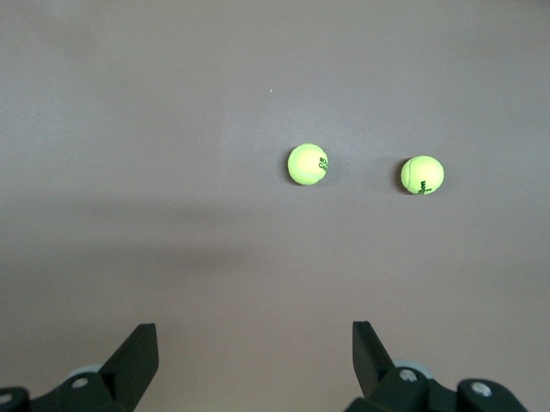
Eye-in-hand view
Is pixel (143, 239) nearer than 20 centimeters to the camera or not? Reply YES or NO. NO
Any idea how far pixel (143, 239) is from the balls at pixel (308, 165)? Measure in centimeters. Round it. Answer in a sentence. As the crow flies, pixel (143, 239) to the balls at pixel (308, 165) is 32 centimeters.
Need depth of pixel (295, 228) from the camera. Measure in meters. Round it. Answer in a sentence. The distance between the lens and pixel (295, 228) is 0.61 meters.
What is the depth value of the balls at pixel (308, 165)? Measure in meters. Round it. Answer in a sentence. The distance from the camera to the balls at pixel (308, 165) is 0.54 meters.
